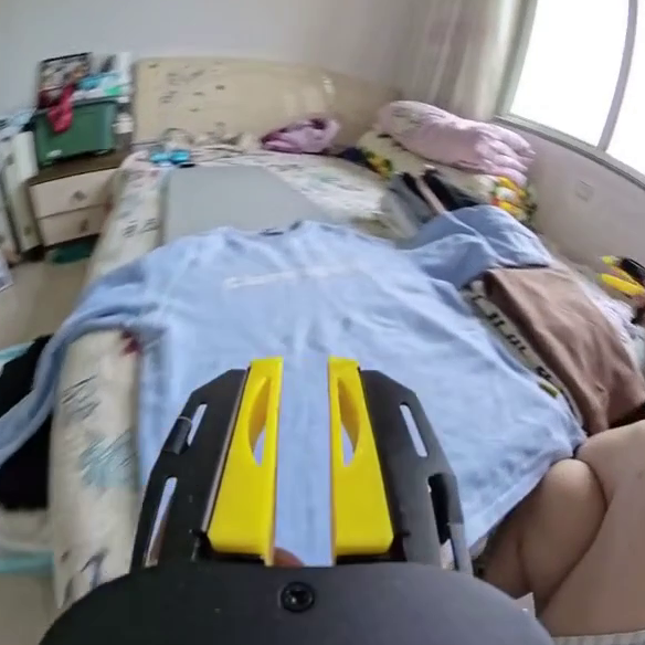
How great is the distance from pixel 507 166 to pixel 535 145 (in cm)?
45.8

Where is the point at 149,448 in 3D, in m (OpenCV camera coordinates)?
(-0.158, 0.113, 0.240)

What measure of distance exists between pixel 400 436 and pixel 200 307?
390mm

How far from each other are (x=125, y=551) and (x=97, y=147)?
6.033 feet

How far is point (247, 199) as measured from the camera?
2.846 feet

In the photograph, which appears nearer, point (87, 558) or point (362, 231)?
point (87, 558)

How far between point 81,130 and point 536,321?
6.465ft

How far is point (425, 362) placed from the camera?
39.6cm

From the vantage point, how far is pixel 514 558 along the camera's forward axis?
0.29 metres

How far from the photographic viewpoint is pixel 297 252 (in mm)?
594

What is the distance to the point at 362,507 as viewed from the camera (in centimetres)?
6.4

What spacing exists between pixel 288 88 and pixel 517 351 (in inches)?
79.19

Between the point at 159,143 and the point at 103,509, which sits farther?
the point at 159,143

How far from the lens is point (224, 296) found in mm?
446

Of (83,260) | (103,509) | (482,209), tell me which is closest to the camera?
(103,509)

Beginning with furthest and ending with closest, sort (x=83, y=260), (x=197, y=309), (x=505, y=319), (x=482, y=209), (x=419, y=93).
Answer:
(x=419, y=93), (x=83, y=260), (x=482, y=209), (x=505, y=319), (x=197, y=309)

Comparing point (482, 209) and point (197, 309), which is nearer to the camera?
point (197, 309)

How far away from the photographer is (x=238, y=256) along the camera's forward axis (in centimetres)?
54.8

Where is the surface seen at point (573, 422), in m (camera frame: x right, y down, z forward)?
(0.394, 0.144, 0.374)

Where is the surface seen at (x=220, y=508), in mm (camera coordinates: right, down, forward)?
(-24, 43, 62)

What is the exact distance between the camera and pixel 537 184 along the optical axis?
54.50 inches

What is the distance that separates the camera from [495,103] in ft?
5.02

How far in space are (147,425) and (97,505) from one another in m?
0.09
